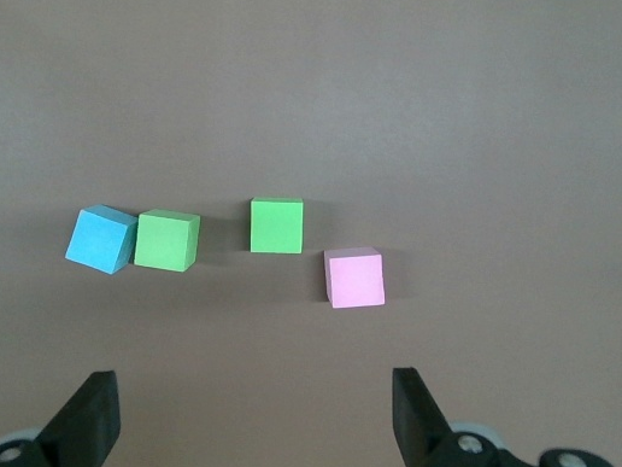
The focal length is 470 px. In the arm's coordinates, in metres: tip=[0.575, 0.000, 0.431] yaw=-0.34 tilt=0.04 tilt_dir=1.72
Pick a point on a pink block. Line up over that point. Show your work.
Pink block: pixel (352, 269)
Where the gripper would land: (280, 231)
Gap right in the image ≈ 0.083 m
Gap up in the image ≈ -0.047 m
Image right, in the arm's axes = (cos(yaw), sin(yaw)) = (cos(-0.34), sin(-0.34)) = (0.943, -0.333)
Image up, in the arm's axes = (-sin(yaw), cos(yaw)) = (0.333, 0.943)
Move = gap right × image right + gap up × image up = 0.083 × (0.943, -0.333) + (-0.047) × (0.333, 0.943) = (0.063, -0.072) m
New position = tip + move = (0.575, 0.000) + (0.063, -0.072) = (0.638, -0.072) m
Length of the move = √(0.063² + (-0.072)²) = 0.096 m
Lined up before moving (within 0.02 m)? 0.096 ≥ 0.02, so no
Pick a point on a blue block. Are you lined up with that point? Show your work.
Blue block: pixel (106, 231)
Where the gripper would land: (280, 231)
Gap right in the image ≈ -0.202 m
Gap up in the image ≈ 0.003 m
Image right, in the arm's axes = (cos(yaw), sin(yaw)) = (cos(-0.34), sin(-0.34)) = (0.943, -0.333)
Image up, in the arm's axes = (-sin(yaw), cos(yaw)) = (0.333, 0.943)
Move = gap right × image right + gap up × image up = -0.202 × (0.943, -0.333) + 0.003 × (0.333, 0.943) = (-0.189, 0.070) m
New position = tip + move = (0.575, 0.000) + (-0.189, 0.070) = (0.386, 0.070) m
Length of the move = √((-0.189)² + 0.070²) = 0.202 m
Lined up (within 0.02 m)? 0.202 ≥ 0.02, so no
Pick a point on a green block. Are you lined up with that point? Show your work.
Green block: pixel (168, 234)
Where the gripper would land: (280, 231)
Gap right in the image ≈ -0.130 m
Gap up in the image ≈ -0.002 m
Image right, in the arm's axes = (cos(yaw), sin(yaw)) = (cos(-0.34), sin(-0.34)) = (0.943, -0.333)
Image up, in the arm's axes = (-sin(yaw), cos(yaw)) = (0.333, 0.943)
Move = gap right × image right + gap up × image up = -0.130 × (0.943, -0.333) + (-0.002) × (0.333, 0.943) = (-0.123, 0.041) m
New position = tip + move = (0.575, 0.000) + (-0.123, 0.041) = (0.452, 0.041) m
Length of the move = √((-0.123)² + 0.041²) = 0.130 m
Lined up (within 0.02 m)? 0.130 ≥ 0.02, so no
